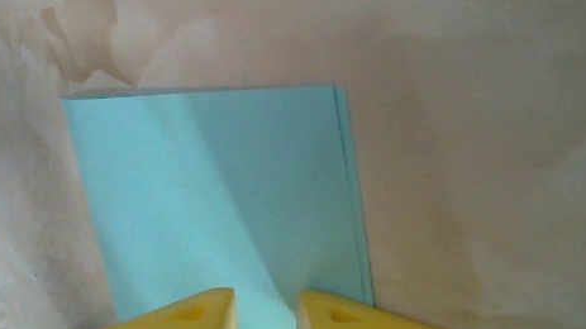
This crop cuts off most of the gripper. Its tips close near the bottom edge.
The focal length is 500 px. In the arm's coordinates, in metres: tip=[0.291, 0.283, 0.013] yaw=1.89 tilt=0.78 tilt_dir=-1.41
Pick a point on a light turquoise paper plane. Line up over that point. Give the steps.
Light turquoise paper plane: at (217, 189)
Where the gripper would land: (286, 304)
Offset right in the picture: about -0.018 m
Offset up in the picture: about 0.019 m
Picture right, in the arm's axes = (cos(yaw), sin(yaw)) = (cos(1.89), sin(1.89)) = (-0.314, 0.949)
Picture up, in the arm's axes = (-sin(yaw), cos(yaw)) = (-0.949, -0.314)
Move = offset right * picture right + offset up * picture up = -0.018 * (-0.314, 0.949) + 0.019 * (-0.949, -0.314) = (-0.012, -0.023) m
Target = tip + move = (0.291, 0.283) + (-0.012, -0.023) = (0.279, 0.260) m
Distance to move = sqrt((-0.012)^2 + (-0.023)^2) = 0.026 m
Lined up before moving (within 0.02 m)? 0.026 >= 0.02, so no
